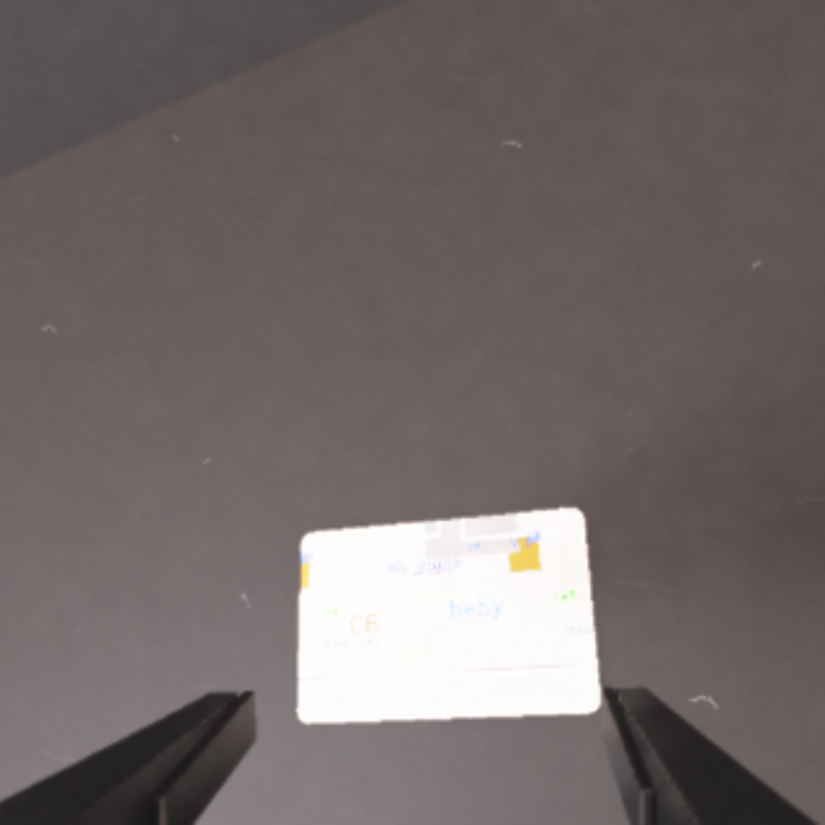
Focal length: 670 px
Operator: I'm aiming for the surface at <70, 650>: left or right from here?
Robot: left
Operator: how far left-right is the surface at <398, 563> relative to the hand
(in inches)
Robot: left 0.7
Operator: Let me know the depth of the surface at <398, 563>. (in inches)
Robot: 7.8
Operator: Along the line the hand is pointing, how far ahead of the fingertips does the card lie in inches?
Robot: 2.6
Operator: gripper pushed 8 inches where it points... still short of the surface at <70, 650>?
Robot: Nope
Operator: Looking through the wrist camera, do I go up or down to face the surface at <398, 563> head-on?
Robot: up
